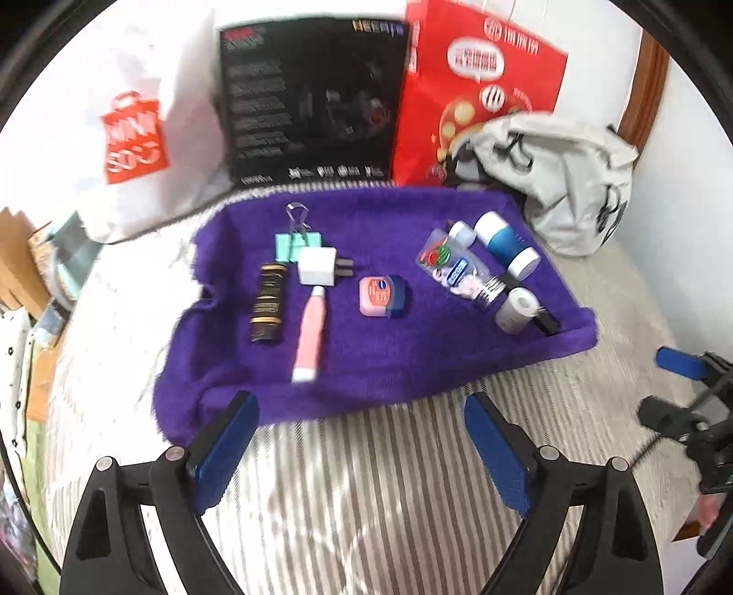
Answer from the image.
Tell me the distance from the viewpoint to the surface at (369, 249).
271 mm
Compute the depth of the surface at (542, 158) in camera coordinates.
236 mm
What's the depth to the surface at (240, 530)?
132 mm
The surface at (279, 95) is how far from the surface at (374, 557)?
429 mm
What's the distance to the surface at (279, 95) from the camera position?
234 mm
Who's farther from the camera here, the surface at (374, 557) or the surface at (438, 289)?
the surface at (438, 289)
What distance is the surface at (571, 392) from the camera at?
200 mm
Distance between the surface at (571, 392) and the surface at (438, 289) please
163 mm
